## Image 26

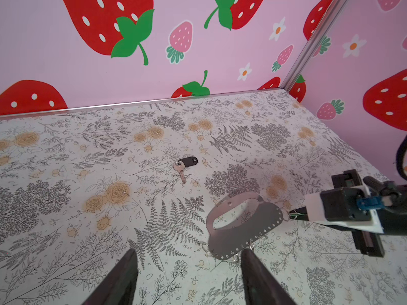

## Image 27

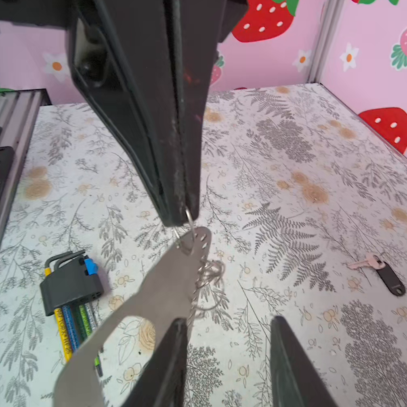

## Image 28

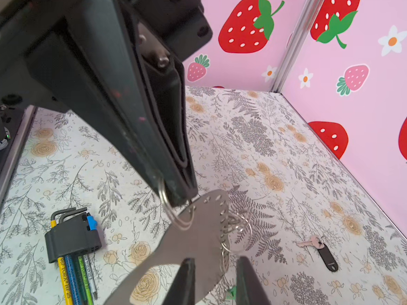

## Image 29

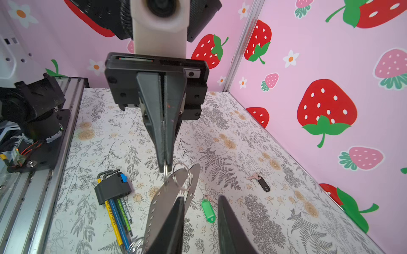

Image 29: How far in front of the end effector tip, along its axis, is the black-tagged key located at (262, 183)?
247mm
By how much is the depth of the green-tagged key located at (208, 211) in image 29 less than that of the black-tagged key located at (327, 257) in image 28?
75mm
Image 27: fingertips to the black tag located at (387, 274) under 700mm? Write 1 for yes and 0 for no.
1
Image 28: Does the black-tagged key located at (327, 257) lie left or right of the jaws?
right
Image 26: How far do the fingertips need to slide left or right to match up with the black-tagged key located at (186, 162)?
left by 6mm
